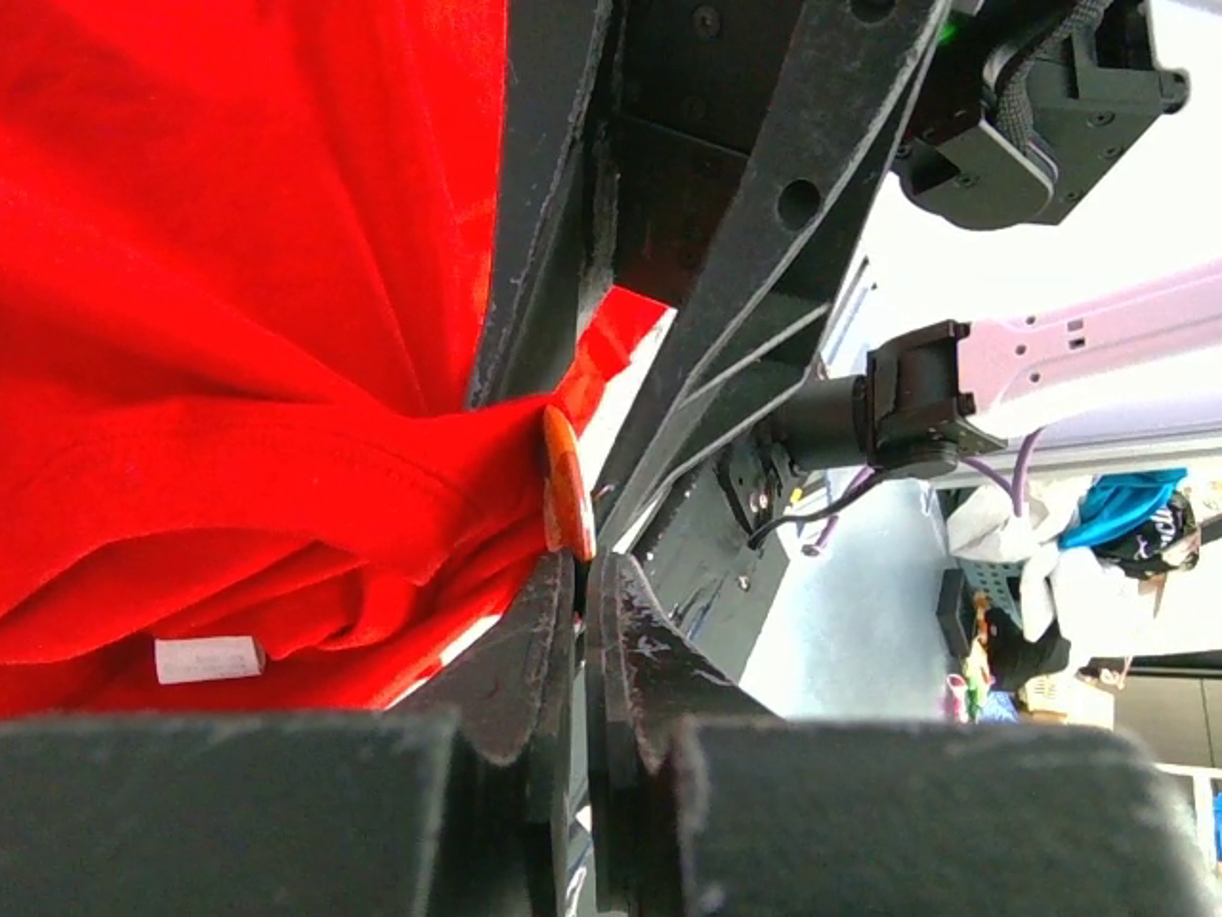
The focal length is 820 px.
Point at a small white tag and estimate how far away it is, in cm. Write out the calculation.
Location: (209, 658)
Edges: (155, 662), (262, 656)
Size in pixels = sqrt((262 - 155)^2 + (662 - 656)^2) = 107 px
True size ≈ 2.9 cm
Depth = focal length * true size / size in pixels = 820 * 2.9 / 107 = 22.2 cm
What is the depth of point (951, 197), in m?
0.25
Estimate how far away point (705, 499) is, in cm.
50.0
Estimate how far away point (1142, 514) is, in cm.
85.4
